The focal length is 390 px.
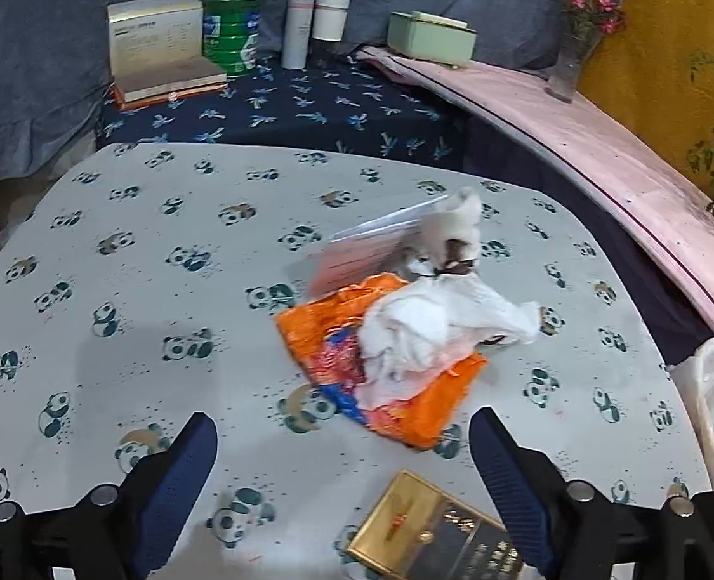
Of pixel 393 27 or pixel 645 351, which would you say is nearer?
pixel 645 351

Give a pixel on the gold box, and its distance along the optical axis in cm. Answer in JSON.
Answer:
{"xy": [435, 546], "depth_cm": 16.4}

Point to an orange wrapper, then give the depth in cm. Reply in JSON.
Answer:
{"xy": [422, 410], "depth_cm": 22.0}

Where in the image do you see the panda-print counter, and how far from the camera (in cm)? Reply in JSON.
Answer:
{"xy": [85, 289], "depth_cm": 25.5}

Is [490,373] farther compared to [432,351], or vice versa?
[490,373]

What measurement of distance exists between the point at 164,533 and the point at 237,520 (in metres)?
0.121

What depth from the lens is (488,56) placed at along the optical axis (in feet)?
3.392

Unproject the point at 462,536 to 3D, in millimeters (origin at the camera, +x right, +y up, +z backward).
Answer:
(56, -127, -169)

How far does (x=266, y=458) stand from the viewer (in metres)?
0.197

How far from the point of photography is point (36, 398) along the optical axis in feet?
0.604

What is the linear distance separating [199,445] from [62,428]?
0.162 metres

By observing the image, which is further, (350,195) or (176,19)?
(176,19)

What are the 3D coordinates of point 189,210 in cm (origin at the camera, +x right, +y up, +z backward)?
(-15.8, 7.7, -34.2)

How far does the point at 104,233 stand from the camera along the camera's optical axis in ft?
1.001

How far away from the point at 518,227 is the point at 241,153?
33.1 cm

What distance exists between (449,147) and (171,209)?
0.657m

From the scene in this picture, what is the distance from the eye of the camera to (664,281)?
50.9 cm

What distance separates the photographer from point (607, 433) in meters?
0.237

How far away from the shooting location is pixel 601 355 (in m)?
0.293

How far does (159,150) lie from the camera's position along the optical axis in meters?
0.421
